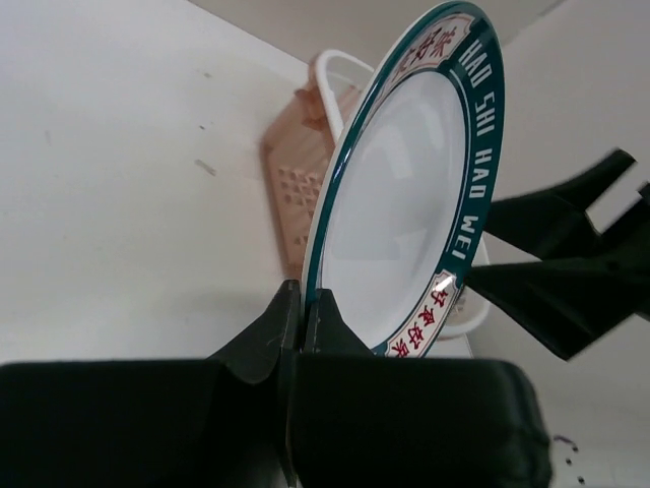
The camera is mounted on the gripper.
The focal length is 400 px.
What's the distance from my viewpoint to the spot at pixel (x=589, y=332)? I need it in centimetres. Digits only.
23.5
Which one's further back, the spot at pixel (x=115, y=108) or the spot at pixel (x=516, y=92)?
spot at pixel (x=516, y=92)
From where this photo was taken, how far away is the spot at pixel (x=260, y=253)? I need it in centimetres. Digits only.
52.6
